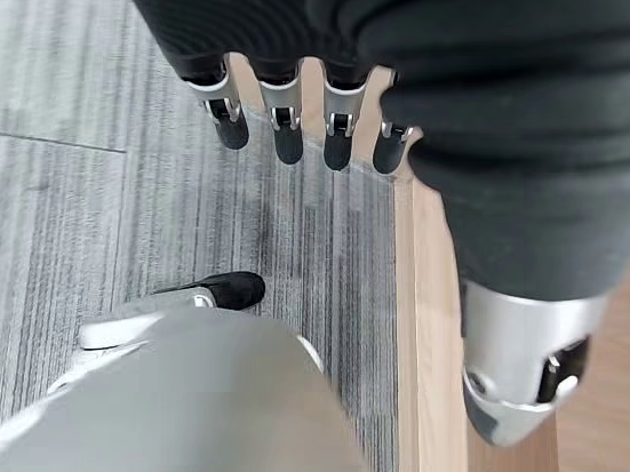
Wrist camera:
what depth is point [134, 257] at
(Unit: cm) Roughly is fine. 56
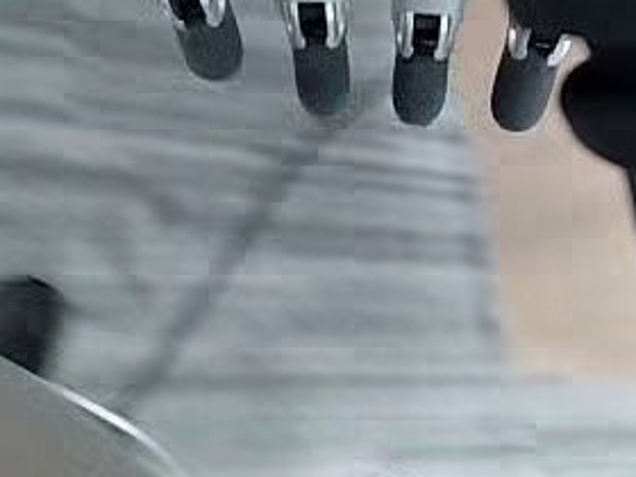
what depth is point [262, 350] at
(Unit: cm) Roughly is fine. 65
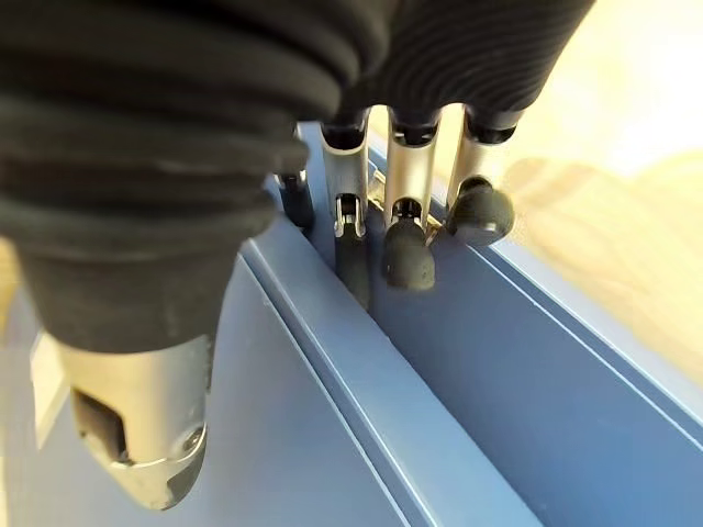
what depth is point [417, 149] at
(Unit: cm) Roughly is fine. 11
